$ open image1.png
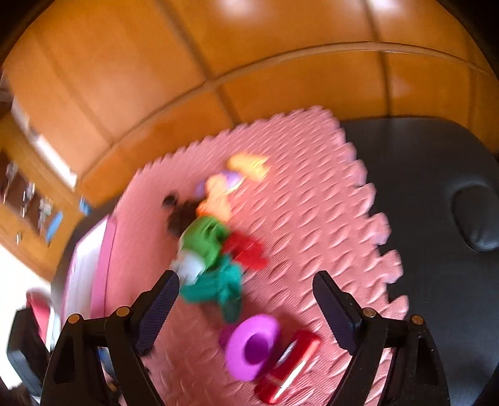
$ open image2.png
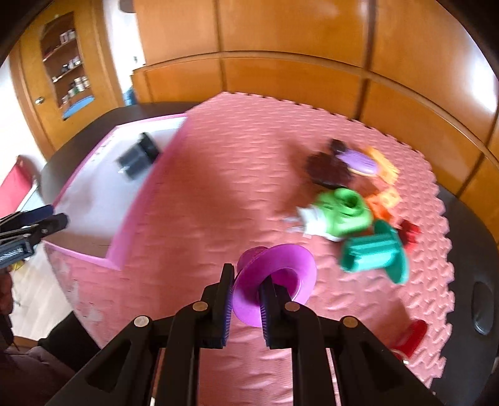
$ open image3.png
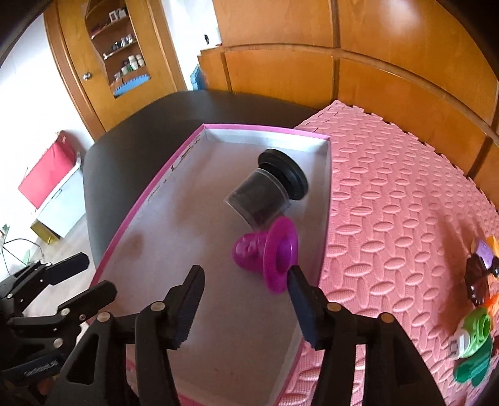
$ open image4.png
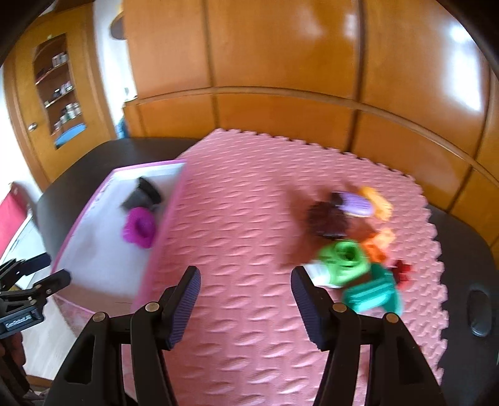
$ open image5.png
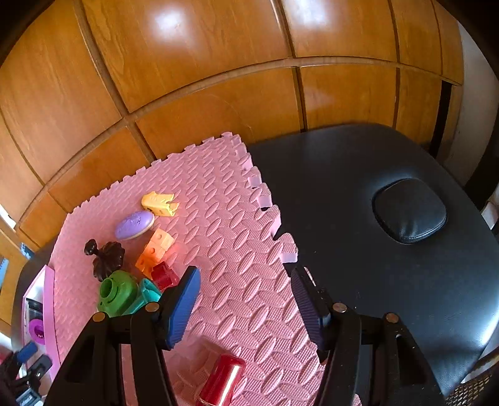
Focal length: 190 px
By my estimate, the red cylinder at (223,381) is 108 millimeters from the camera.
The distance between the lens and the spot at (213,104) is 358 millimeters.
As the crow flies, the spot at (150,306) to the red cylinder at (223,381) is 96 millimeters.
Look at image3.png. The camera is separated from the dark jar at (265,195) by 151 millimeters.
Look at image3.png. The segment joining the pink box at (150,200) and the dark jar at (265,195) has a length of 136 millimeters.
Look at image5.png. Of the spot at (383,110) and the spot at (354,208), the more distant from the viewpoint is the spot at (383,110).
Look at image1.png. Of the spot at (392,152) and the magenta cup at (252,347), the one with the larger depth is the spot at (392,152).
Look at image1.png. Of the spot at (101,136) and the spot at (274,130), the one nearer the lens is the spot at (274,130).
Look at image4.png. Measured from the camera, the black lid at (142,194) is 249 millimeters away.
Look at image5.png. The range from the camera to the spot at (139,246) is 253 millimeters.
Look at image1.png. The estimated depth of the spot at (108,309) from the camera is 241 millimeters.
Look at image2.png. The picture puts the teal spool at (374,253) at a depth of 139 millimeters.
